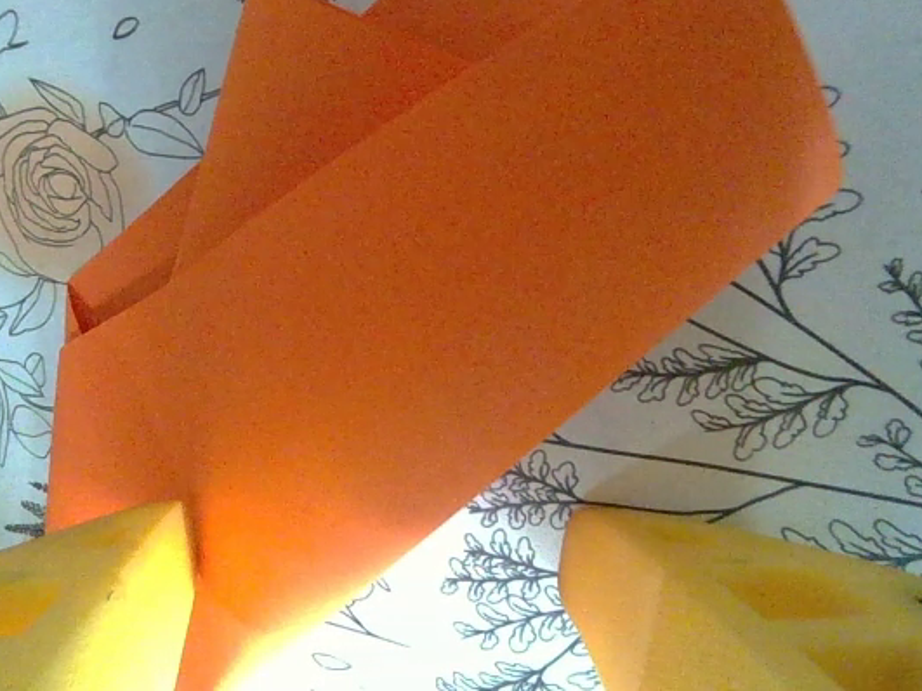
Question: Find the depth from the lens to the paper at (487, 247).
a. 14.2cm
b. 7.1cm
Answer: b

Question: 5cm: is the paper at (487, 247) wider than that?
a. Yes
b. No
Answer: b

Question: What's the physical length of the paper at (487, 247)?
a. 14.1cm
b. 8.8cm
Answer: b

